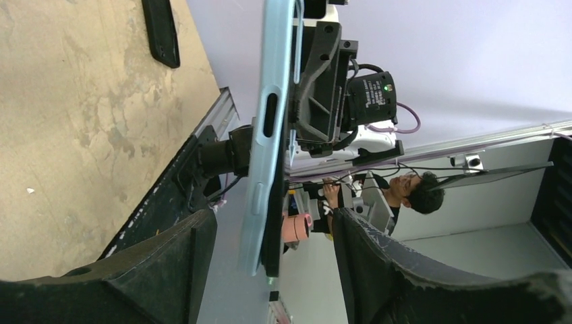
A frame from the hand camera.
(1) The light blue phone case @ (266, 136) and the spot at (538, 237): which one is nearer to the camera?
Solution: the light blue phone case @ (266, 136)
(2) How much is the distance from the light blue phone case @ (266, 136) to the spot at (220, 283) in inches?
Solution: 19.9 inches
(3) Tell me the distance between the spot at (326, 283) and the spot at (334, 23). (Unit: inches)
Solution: 99.6 inches
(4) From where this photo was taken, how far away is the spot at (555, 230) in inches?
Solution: 112.1 inches
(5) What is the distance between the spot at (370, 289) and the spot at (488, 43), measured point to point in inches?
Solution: 31.1 inches
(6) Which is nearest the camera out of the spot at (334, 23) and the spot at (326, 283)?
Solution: the spot at (334, 23)
